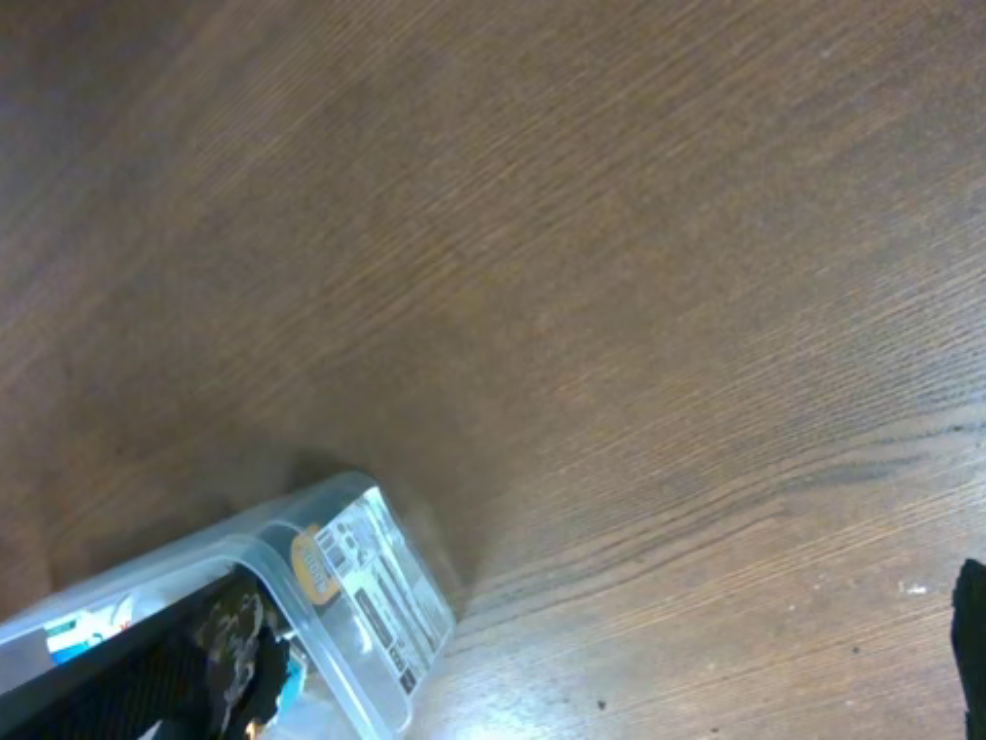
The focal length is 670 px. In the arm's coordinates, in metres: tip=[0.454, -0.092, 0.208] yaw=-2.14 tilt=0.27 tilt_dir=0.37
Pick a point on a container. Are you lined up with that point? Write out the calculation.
Container: pixel (321, 541)
Going straight down, the gripper lands at: (691, 322)
Error right in the image ~ -0.152 m
Error up in the image ~ -0.093 m
Image right, in the arm's axes = (cos(yaw), sin(yaw)) = (cos(-2.14), sin(-2.14)) = (-0.539, -0.842)
Image up, in the arm's axes = (-sin(yaw), cos(yaw)) = (0.842, -0.539)
Move = error right * image right + error up * image up = -0.152 * (-0.539, -0.842) + (-0.093) * (0.842, -0.539) = (0.004, 0.178) m
Target = tip + move = (0.454, -0.092) + (0.004, 0.178) = (0.458, 0.086) m
Length of the move = sqrt(0.004**2 + 0.178**2) = 0.178 m
Lined up (within 0.02 m)? 0.178 >= 0.02, so no
